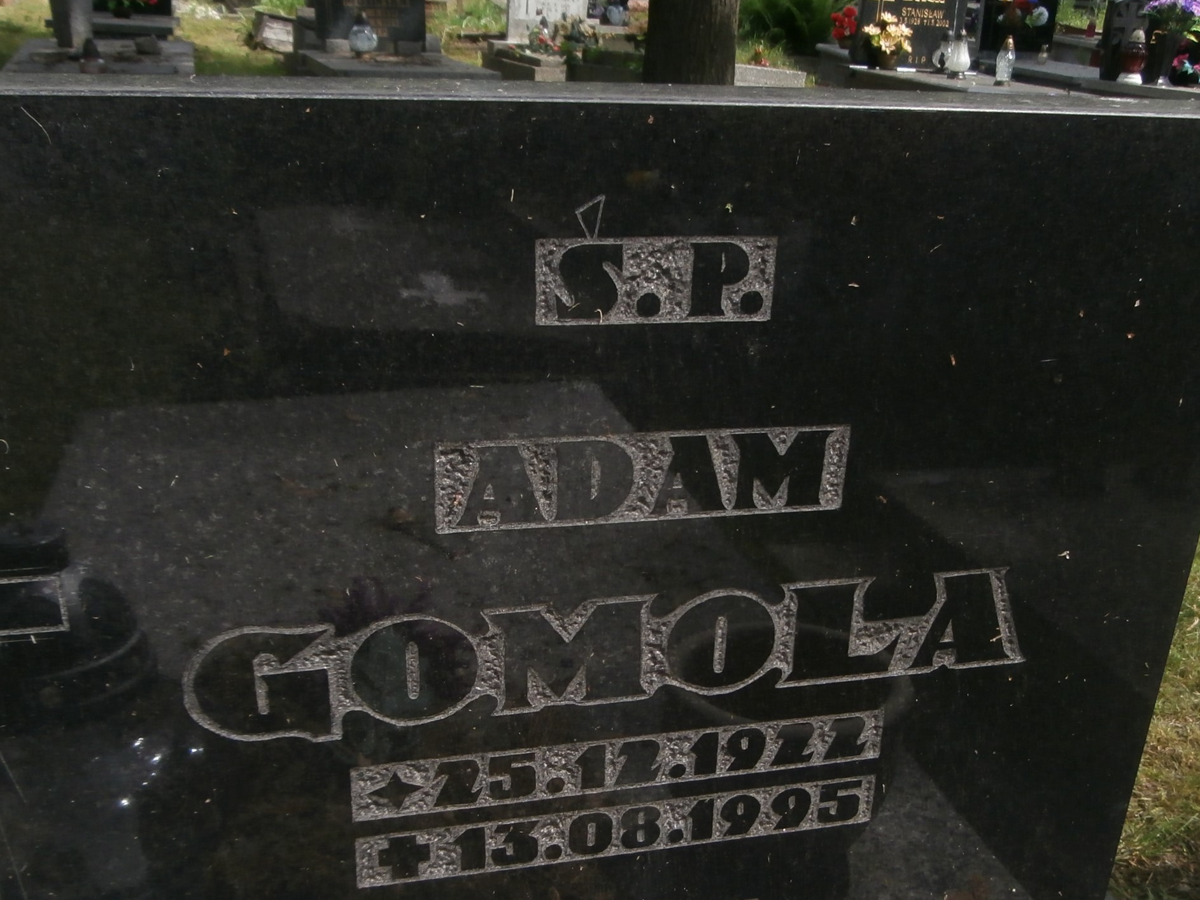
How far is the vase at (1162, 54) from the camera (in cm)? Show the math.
Opposite edges: (1168, 29), (1153, 84)
Real span ~ 38.1 cm
Apparent span = sqrt((1168 - 1153)**2 + (84 - 29)**2) = 57 px
Focal length ~ 1320 px
Depth = focal length * real span / apparent span = 1320 * 38.1 / 57 = 882.3 cm
